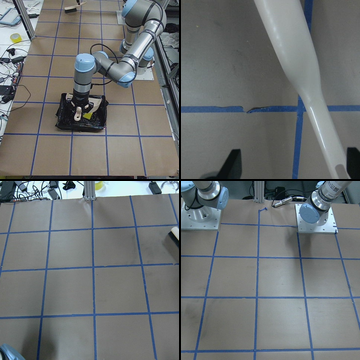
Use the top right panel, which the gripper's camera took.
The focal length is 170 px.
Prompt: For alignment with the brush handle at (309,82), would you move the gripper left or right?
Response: right

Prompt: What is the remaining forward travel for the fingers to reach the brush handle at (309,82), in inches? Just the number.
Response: 1.0

